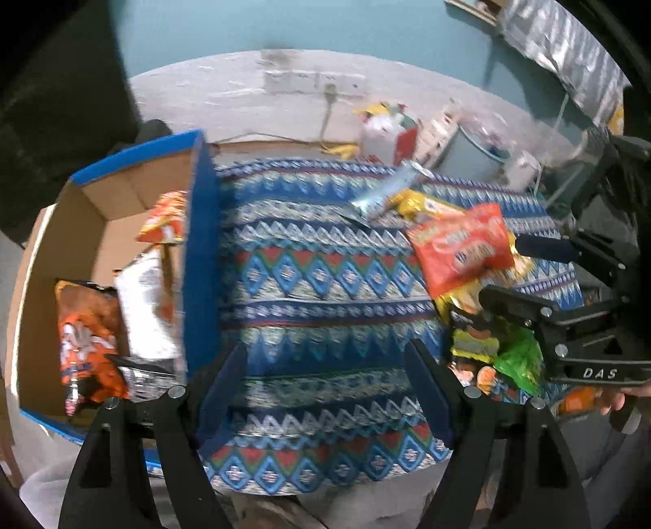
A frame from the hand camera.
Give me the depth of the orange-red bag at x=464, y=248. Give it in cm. Roughly 28.5 cm.
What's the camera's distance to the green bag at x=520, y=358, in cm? Roughly 19.8 cm.
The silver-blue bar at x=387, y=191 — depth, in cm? Roughly 30.8 cm.
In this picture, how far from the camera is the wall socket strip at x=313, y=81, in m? Roughly 0.644 m.
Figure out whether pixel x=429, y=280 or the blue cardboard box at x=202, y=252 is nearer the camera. The blue cardboard box at x=202, y=252.
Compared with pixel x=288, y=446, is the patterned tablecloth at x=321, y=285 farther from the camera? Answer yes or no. Yes.
